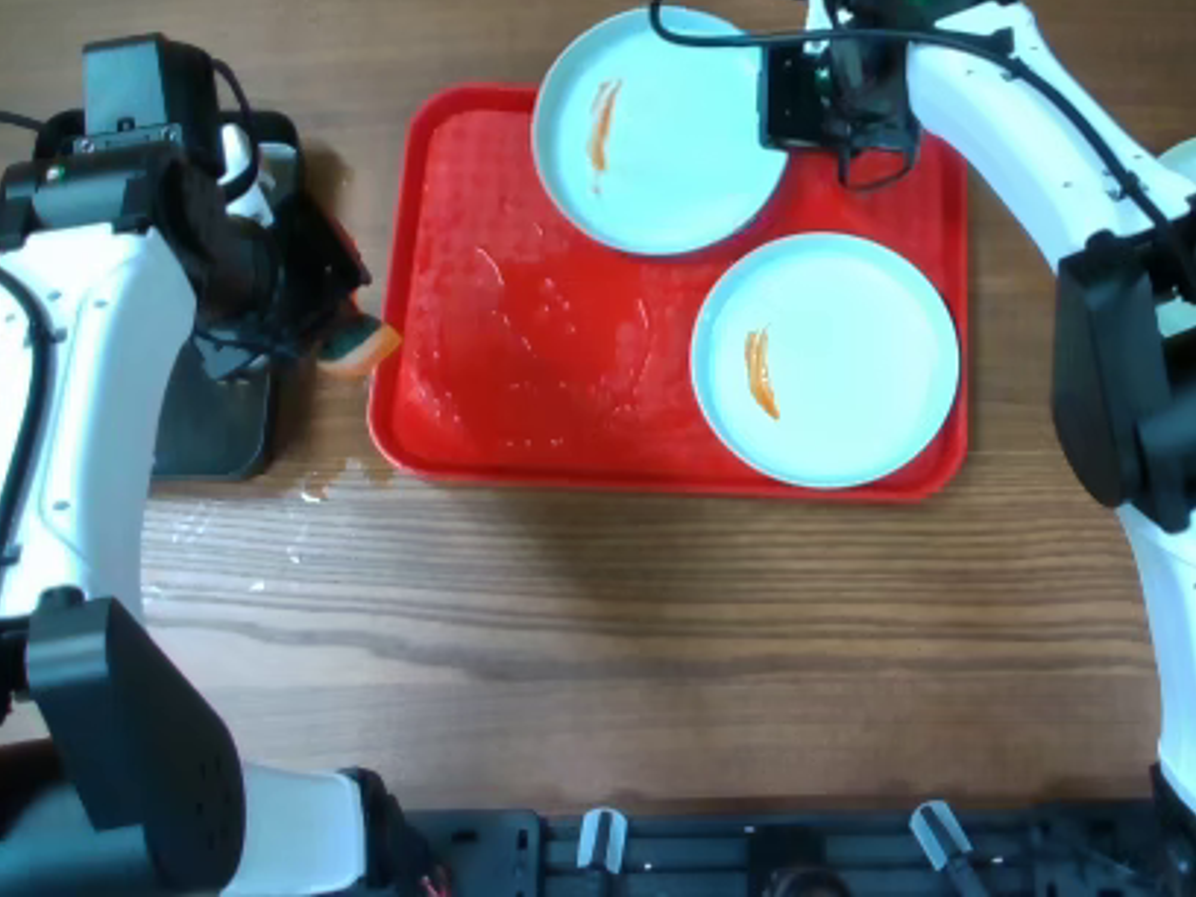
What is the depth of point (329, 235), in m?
0.724
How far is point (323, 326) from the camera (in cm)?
74.1
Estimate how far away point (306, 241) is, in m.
0.726
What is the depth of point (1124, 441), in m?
0.562
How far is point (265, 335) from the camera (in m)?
0.725
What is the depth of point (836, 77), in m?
0.817
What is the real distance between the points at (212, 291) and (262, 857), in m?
0.259
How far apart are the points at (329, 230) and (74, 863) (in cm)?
37.4
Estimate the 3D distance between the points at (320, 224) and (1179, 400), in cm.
45.1
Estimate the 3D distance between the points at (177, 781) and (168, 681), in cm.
3.2
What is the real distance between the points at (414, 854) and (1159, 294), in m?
0.494
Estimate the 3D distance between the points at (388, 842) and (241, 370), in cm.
26.4
